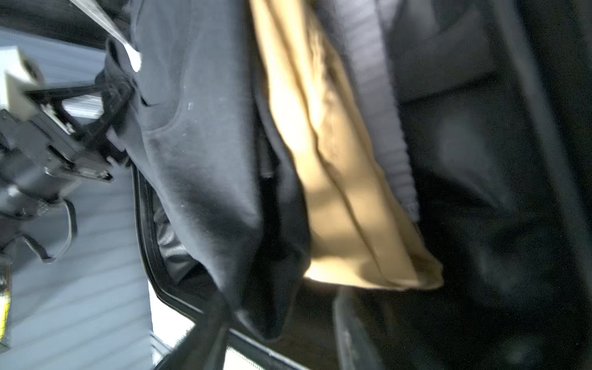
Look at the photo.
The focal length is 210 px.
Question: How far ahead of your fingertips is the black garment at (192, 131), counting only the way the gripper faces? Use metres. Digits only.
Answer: 0.059

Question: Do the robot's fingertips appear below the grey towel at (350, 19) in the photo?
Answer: yes

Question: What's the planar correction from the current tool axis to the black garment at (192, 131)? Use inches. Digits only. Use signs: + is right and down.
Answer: -2.1, -2.2

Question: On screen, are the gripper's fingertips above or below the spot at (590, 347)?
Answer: above

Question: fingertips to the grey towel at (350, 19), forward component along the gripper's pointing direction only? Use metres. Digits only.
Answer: 0.065

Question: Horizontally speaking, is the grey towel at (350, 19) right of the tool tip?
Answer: yes

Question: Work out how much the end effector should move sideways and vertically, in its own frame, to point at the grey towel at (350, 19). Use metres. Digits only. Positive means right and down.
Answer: 0.034, -0.108

